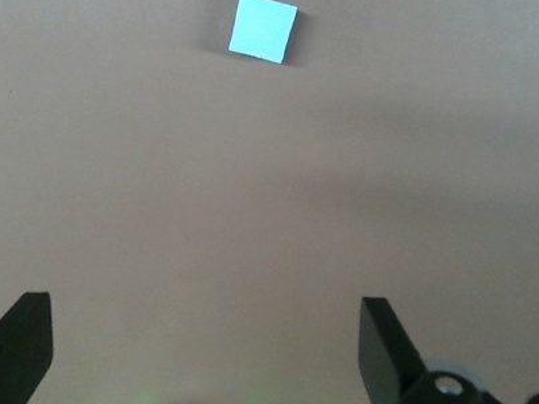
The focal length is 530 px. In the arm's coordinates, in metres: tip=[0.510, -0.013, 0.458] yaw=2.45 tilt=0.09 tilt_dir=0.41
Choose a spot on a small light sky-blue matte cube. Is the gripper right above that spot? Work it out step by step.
Small light sky-blue matte cube: at (264, 20)
Where the gripper would land: (245, 117)
Error right in the picture ≈ 0.022 m
Error up in the picture ≈ 0.109 m
Picture right, in the arm's axes = (cos(yaw), sin(yaw)) = (cos(2.45), sin(2.45)) = (-0.770, 0.638)
Picture up, in the arm's axes = (-sin(yaw), cos(yaw)) = (-0.638, -0.770)
Move = error right × picture right + error up × picture up = 0.022 × (-0.770, 0.638) + 0.109 × (-0.638, -0.770) = (-0.086, -0.070) m
Goal = tip + move = (0.510, -0.013) + (-0.086, -0.070) = (0.424, -0.083) m
Distance to move = √((-0.086)² + (-0.070)²) = 0.111 m
Lined up (within 0.02 m)? 0.111 ≥ 0.02, so no
